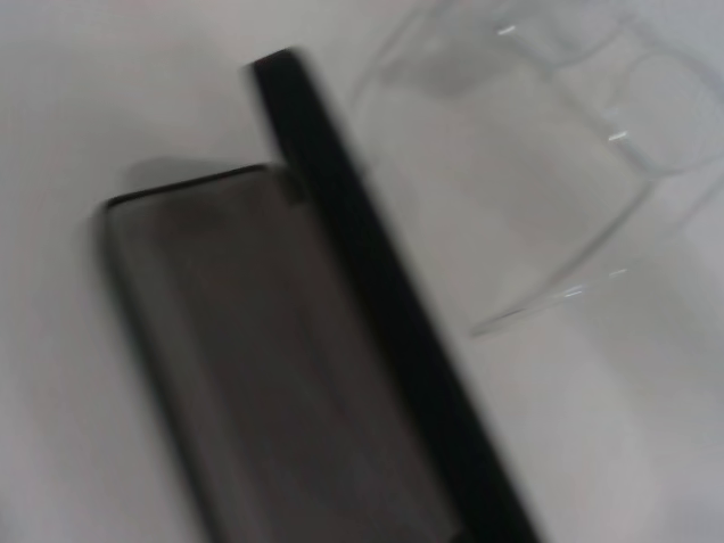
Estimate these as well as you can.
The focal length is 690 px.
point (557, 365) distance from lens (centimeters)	28.0
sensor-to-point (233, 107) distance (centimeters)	27.7
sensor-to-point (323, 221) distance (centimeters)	26.6
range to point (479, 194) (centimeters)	30.3
